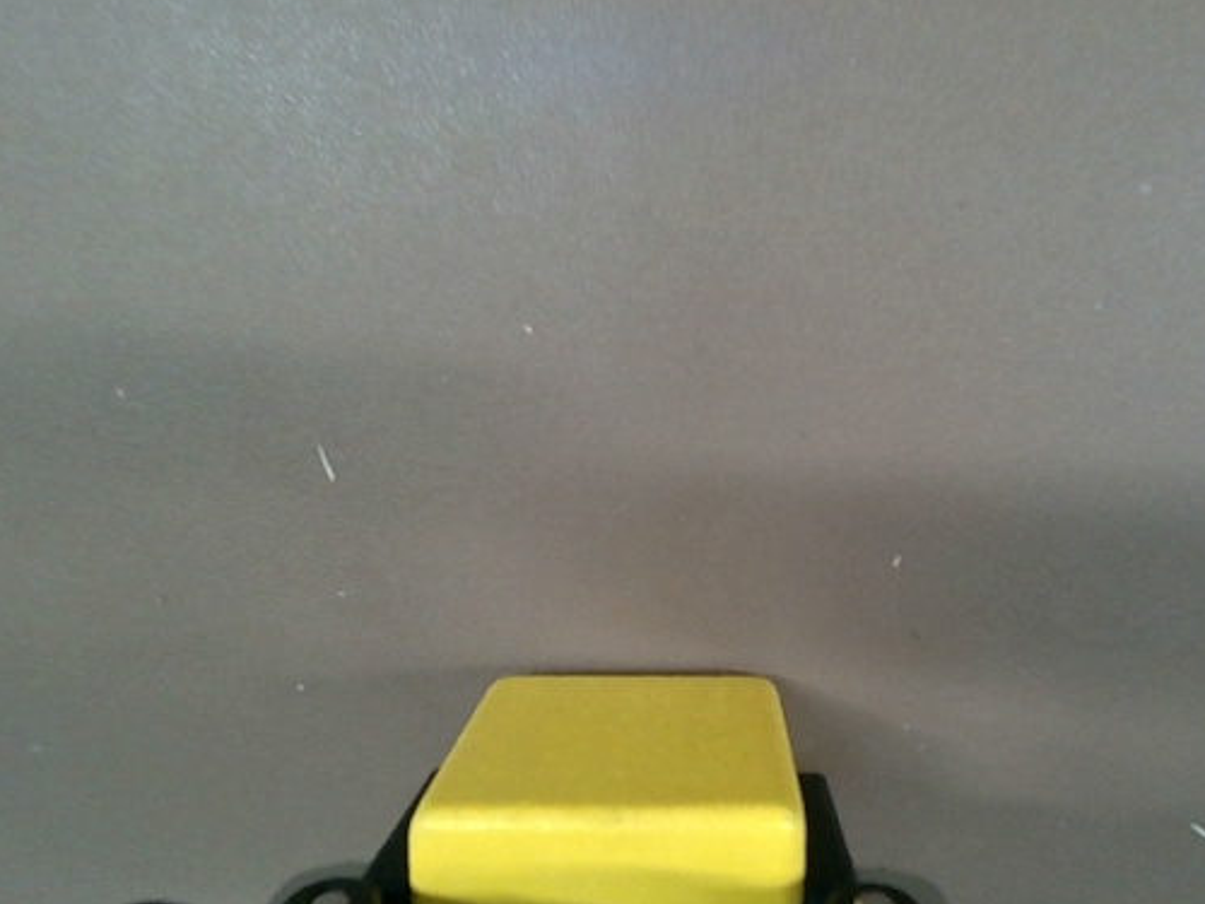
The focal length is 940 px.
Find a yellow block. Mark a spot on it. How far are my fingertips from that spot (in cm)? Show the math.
Where the fingertips would meet: pixel (633, 825), depth: about 16.4 cm
Yellow block: pixel (610, 832), depth: about 11.6 cm
Forward = object depth - fingertip depth = 11.6 - 16.4 = -4.8 cm
Right of the fingertips: about 0.0 cm
Down from the fingertips: about -1.7 cm
Total distance = sqrt(forward^2 + right^2 + down^2) = sqrt((-4.8)^2 + 0.0^2 + (-1.7)^2) = 5.1 cm
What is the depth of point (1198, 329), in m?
0.151
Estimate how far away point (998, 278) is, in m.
0.152
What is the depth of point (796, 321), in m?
0.156
